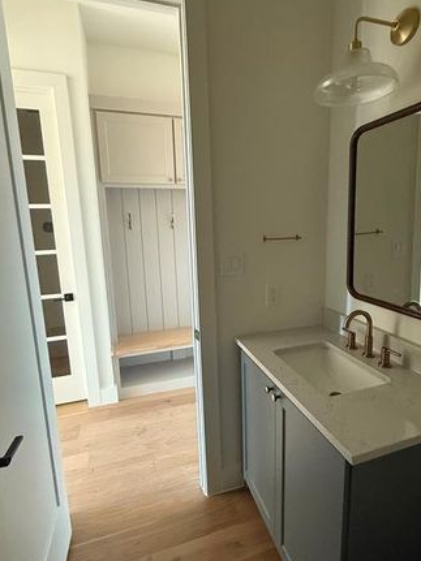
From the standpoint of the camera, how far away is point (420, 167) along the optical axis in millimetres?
1156

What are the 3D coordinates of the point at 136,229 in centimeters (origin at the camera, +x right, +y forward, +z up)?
(-64, 299, 45)

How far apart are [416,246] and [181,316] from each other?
2348mm

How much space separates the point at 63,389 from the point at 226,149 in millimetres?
2318

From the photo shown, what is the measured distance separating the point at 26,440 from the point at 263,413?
880mm

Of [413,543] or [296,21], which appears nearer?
[413,543]

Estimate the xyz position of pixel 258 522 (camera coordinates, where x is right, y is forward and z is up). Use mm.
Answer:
(245, 1616, -1192)

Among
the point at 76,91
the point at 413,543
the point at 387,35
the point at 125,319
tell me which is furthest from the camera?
the point at 125,319

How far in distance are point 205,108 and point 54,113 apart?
1.47 meters

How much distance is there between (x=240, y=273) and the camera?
163cm

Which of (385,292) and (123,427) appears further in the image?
(123,427)

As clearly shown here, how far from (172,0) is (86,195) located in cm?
146

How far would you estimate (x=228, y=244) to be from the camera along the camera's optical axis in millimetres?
1585

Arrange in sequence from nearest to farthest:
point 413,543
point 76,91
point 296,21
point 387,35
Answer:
1. point 413,543
2. point 387,35
3. point 296,21
4. point 76,91

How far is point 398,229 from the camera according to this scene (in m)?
1.30

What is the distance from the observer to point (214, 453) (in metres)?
1.75

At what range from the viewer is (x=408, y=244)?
124 centimetres

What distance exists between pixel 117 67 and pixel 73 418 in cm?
277

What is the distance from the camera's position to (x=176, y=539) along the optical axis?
1.57 m

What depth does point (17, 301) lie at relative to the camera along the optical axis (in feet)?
3.79

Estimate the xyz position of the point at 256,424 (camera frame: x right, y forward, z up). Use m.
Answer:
(0.22, 1.53, -0.67)

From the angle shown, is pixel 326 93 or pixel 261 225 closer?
pixel 326 93

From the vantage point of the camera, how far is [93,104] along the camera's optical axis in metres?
2.52
